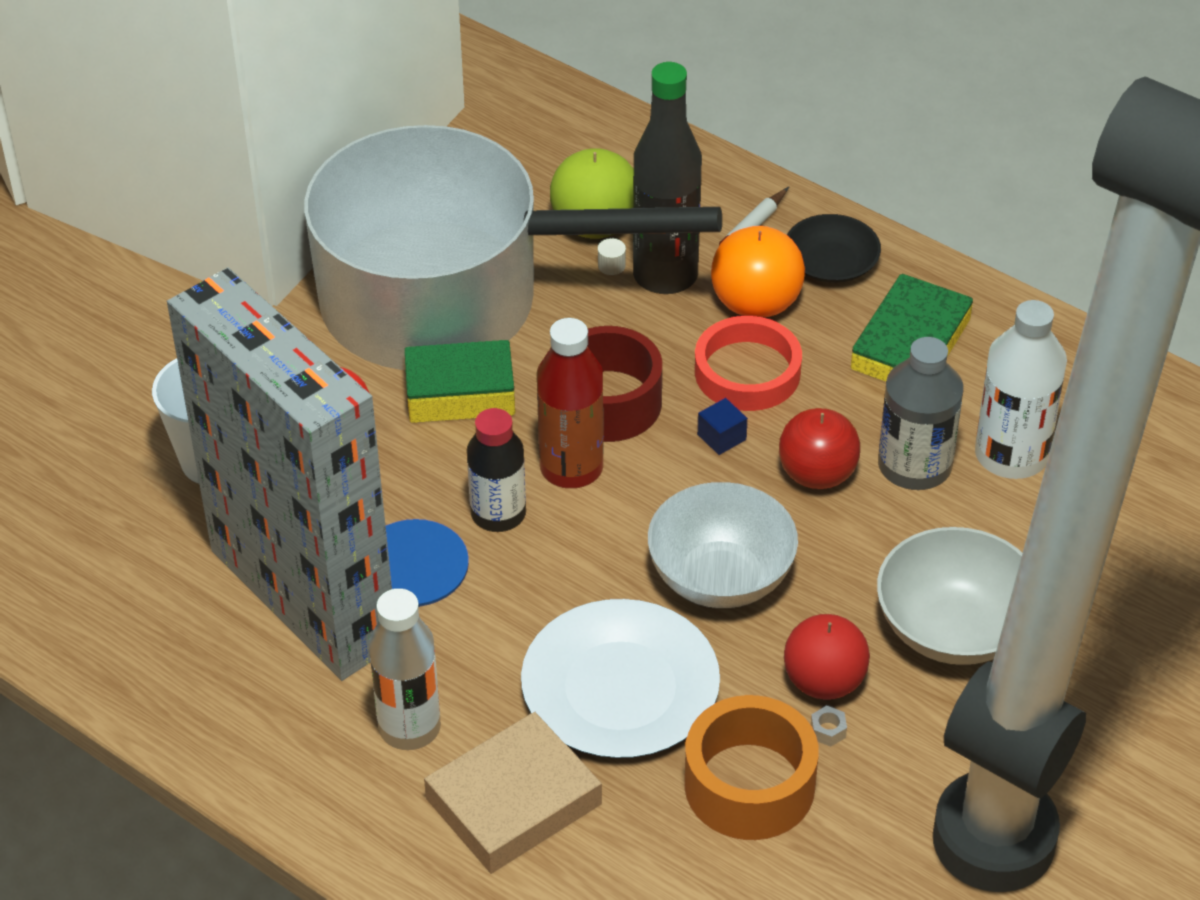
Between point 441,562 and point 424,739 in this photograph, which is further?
point 441,562

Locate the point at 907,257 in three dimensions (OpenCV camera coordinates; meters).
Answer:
(0.282, -0.177, 2.354)

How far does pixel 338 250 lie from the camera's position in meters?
2.347

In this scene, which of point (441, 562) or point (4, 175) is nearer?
point (441, 562)

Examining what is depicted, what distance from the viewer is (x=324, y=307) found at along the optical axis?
227.4 centimetres

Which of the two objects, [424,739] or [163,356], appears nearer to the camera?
[424,739]

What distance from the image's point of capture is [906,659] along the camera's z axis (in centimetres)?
203.8

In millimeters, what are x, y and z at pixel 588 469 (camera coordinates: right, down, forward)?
(-10, 16, 2151)

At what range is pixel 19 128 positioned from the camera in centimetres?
232.9

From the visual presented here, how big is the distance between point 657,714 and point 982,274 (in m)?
0.585

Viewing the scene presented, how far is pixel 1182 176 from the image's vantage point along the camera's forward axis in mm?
1476

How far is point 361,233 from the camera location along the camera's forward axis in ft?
7.754

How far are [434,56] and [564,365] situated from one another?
469 millimetres

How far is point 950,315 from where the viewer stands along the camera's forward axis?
89.11 inches

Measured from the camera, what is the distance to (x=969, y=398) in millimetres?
2232

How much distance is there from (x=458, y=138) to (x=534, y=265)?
0.448 feet

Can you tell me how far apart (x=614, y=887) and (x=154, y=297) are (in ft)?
2.472
